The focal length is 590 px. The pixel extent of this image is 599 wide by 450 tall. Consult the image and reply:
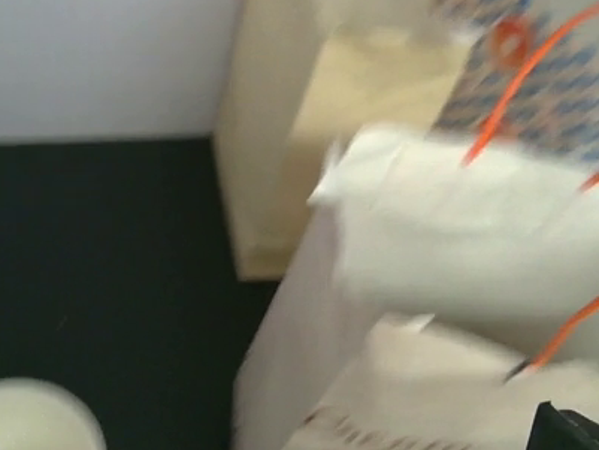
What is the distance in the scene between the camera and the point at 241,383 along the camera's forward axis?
0.447 meters

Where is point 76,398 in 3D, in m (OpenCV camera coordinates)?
(-0.167, 0.130, 0.427)

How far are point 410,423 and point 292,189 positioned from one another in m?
0.244

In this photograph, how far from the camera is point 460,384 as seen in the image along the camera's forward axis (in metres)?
0.236

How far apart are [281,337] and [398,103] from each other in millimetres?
192

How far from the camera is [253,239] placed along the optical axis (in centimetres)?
51.2

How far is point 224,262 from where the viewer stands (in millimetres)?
556

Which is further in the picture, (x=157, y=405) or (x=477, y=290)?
(x=157, y=405)

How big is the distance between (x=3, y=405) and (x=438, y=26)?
1.217 ft

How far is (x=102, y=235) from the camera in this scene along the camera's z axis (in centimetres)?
53.3

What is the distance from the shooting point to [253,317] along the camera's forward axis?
523 millimetres

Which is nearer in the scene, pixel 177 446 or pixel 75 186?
pixel 177 446

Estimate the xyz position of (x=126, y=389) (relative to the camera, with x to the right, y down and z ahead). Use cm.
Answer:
(-13.4, 12.7, 44.3)

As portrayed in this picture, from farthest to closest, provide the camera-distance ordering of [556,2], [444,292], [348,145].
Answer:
1. [556,2]
2. [444,292]
3. [348,145]

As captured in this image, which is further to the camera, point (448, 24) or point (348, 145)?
point (448, 24)

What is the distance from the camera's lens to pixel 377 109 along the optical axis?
1.413 feet

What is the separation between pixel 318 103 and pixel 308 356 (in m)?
0.193

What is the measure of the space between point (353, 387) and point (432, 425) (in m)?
0.045

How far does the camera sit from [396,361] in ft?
0.756

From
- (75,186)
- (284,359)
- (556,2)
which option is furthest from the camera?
(75,186)

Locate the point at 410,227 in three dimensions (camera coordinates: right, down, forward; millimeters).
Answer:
(64, 2, 350)

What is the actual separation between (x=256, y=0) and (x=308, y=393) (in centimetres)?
36.5

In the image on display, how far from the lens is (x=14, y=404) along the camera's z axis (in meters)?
0.275
